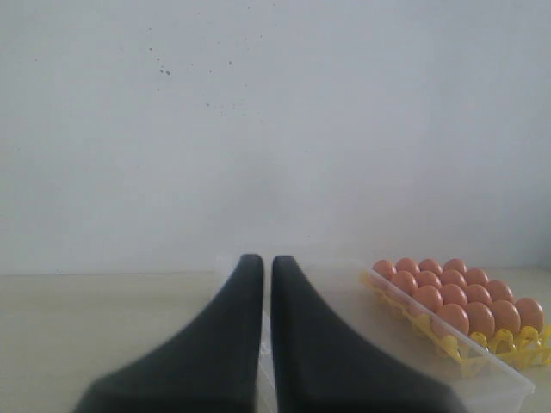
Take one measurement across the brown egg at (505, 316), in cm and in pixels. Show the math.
Actual size: about 3.6 cm
Edges: (501, 300), (510, 330)
Size in pixels = sqrt((510 - 501)^2 + (330 - 300)^2) = 31 px
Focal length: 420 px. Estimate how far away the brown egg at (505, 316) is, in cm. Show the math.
Depth = focal length * actual size / size in pixels = 420 * 3.6 / 31 = 48.8 cm
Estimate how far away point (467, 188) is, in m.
0.750
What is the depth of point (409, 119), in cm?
68.3
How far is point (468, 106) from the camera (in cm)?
70.1
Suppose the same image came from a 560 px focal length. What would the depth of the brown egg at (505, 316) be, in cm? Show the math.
Depth = focal length * actual size / size in pixels = 560 * 3.6 / 31 = 65.0 cm
